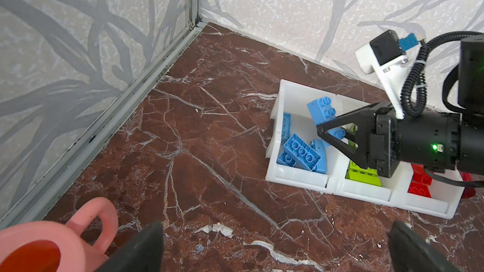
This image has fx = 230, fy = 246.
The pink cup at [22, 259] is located 24.3 cm from the end effector's fingertips.
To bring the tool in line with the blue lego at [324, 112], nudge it right.
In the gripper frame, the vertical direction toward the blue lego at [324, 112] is down.
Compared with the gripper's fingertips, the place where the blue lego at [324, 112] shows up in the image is higher.
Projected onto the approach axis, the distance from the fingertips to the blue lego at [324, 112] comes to 22.0 cm.
